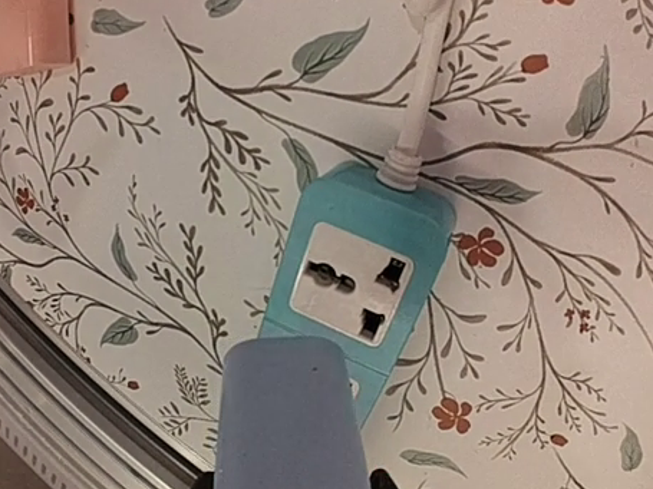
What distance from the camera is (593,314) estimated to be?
16.3 centimetres

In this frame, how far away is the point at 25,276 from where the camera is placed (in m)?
0.255

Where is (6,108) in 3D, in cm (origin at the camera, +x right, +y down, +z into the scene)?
(-17.6, -7.6, 22.3)

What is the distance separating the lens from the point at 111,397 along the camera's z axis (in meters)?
0.274

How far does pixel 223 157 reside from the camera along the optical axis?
7.51 inches

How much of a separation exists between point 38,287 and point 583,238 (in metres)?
0.279

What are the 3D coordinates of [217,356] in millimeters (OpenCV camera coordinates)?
(-51, 53, 222)

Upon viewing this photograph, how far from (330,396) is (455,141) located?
0.107 metres

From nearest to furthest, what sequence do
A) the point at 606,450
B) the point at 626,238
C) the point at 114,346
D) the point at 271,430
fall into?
the point at 271,430
the point at 626,238
the point at 606,450
the point at 114,346

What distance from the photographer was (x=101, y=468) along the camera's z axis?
0.290 m

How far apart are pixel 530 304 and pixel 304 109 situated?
109 mm

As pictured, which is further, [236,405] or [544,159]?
[544,159]

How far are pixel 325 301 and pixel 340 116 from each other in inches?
2.58

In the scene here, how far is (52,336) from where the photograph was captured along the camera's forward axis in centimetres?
27.6

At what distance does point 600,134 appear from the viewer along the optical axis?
0.475ft

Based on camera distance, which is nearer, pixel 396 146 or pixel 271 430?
pixel 271 430

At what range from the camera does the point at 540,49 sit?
14.3cm

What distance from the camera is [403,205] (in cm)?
14.5

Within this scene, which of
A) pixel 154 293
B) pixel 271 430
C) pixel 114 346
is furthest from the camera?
pixel 114 346

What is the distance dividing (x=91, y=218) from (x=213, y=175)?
7.7 centimetres

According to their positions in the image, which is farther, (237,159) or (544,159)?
(237,159)

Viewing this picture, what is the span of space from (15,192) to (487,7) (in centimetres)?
25.4

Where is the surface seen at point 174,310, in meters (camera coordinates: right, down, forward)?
(-0.072, 0.031, 0.222)
